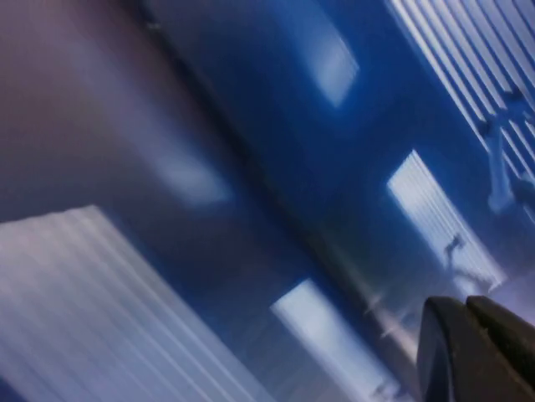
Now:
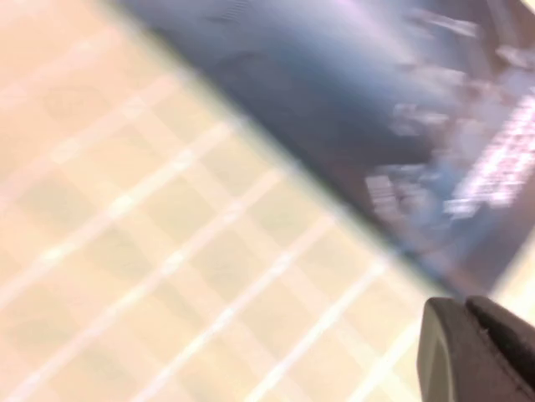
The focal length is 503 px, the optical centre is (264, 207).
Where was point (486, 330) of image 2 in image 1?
on the gripper
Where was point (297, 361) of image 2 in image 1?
out of view
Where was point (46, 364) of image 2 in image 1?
out of view
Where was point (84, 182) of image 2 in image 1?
out of view
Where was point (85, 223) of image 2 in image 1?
out of view
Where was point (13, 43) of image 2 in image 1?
out of view
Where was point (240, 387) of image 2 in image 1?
out of view
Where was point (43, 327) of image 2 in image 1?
out of view
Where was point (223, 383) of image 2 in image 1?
out of view
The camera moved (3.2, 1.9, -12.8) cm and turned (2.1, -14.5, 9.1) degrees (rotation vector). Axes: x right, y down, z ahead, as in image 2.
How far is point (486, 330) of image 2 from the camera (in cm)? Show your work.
In image 1: it moves with the camera, so can't triangulate
Estimated depth ≈ 9.5 cm
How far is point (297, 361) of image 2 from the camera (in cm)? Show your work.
In image 1: out of view, so can't triangulate
Estimated depth ≈ 29.9 cm
